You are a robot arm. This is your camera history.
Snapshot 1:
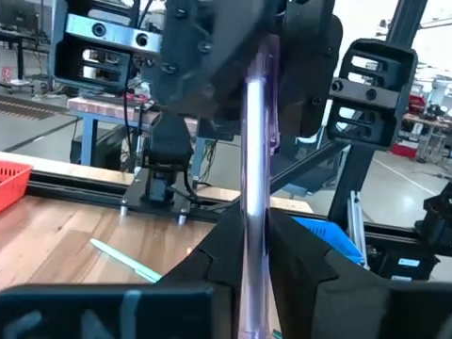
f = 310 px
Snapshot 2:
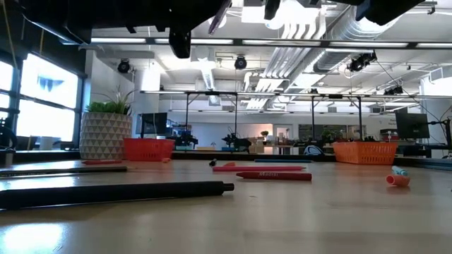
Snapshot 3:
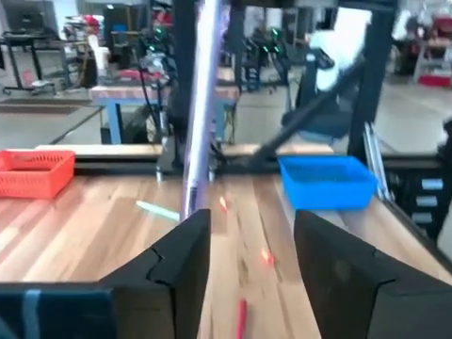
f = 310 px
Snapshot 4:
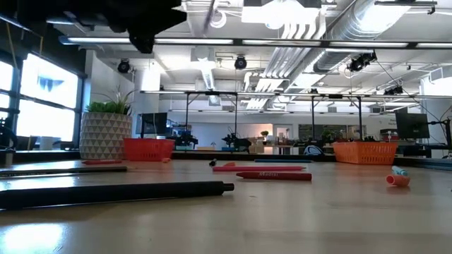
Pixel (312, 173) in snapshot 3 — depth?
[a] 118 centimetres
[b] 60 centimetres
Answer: [b] 60 centimetres
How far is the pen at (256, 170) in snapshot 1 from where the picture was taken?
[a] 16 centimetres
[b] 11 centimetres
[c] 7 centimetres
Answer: [b] 11 centimetres
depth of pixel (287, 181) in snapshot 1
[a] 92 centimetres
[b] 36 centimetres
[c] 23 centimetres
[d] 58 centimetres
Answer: [d] 58 centimetres
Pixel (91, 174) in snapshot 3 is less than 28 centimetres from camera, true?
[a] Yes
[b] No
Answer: [b] No
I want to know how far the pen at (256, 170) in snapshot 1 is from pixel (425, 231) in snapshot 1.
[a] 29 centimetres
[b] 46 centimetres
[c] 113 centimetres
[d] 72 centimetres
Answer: [d] 72 centimetres
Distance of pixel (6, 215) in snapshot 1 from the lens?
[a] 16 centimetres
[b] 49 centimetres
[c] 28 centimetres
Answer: [b] 49 centimetres
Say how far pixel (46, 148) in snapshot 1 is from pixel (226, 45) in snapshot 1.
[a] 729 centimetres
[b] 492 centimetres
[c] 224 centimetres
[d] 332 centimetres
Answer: [d] 332 centimetres
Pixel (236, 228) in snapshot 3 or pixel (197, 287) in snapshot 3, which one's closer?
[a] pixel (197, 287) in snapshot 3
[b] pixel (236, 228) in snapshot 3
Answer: [a] pixel (197, 287) in snapshot 3
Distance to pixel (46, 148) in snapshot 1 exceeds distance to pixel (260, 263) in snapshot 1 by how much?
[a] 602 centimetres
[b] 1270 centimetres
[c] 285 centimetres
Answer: [c] 285 centimetres
